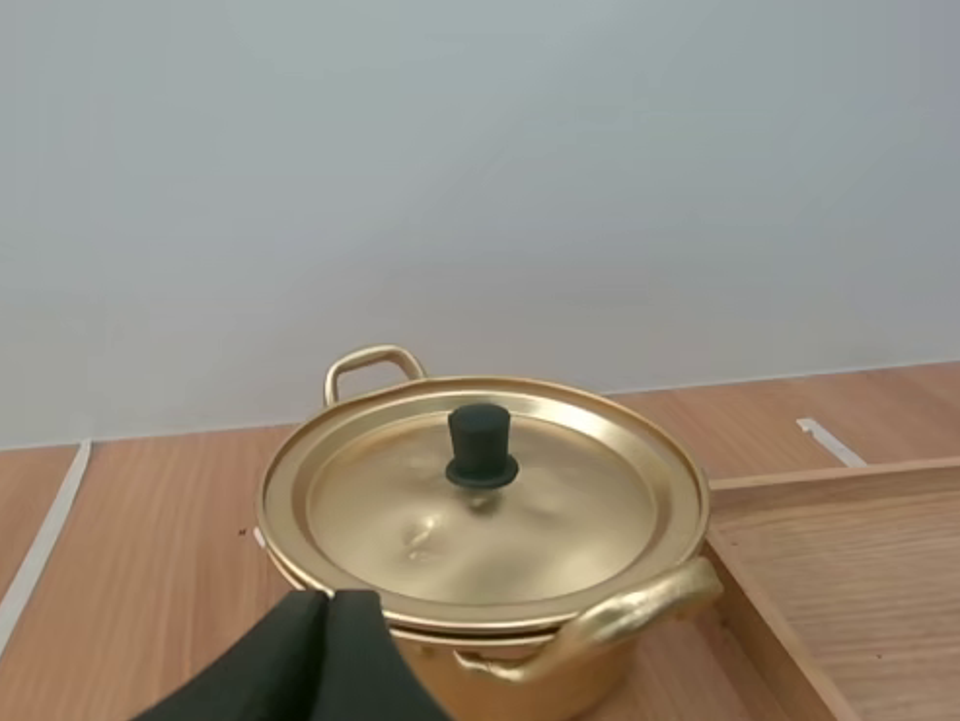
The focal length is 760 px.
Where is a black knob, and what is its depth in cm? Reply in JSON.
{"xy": [483, 464], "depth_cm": 28.1}
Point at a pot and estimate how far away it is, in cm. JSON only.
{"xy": [522, 519], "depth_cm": 26.8}
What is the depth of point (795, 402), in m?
0.493
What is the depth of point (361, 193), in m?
0.435
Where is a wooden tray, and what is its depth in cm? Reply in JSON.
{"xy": [873, 601], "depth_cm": 31.6}
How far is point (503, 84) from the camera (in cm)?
41.4
